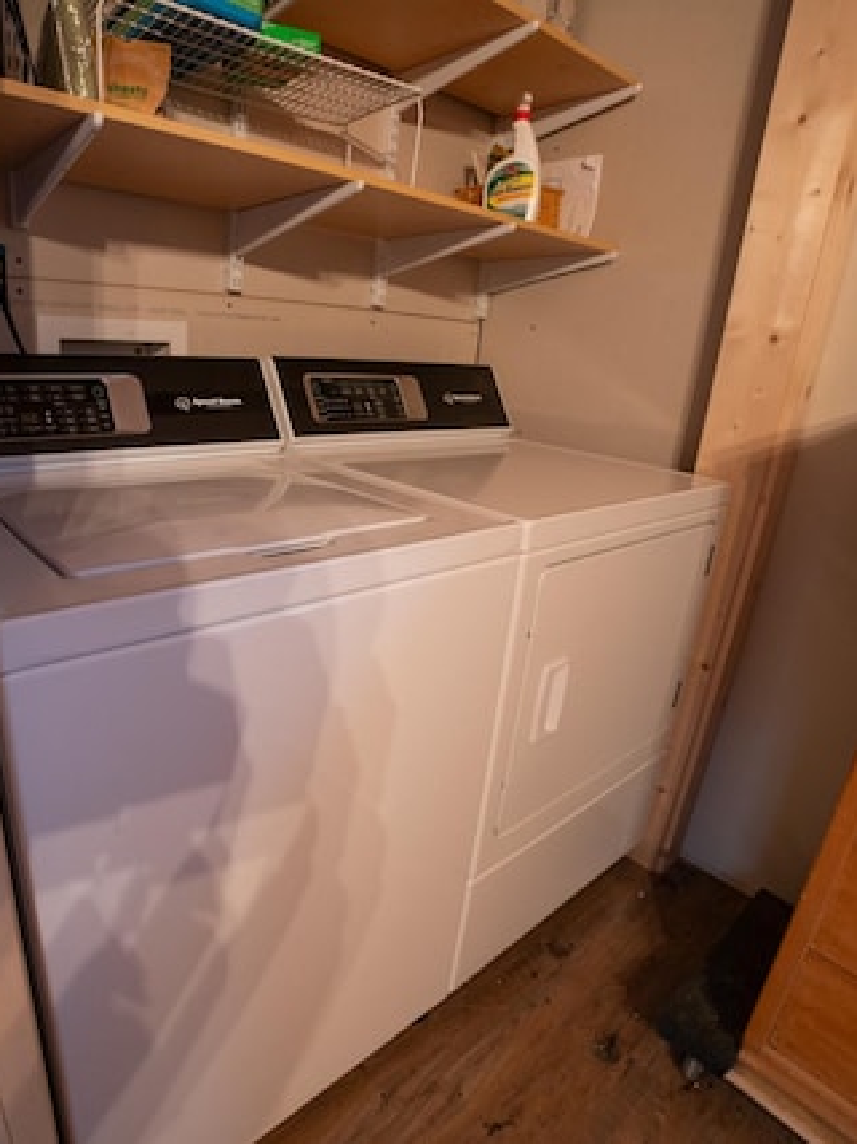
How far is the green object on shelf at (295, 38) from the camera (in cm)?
120.8
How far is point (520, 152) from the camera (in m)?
1.578
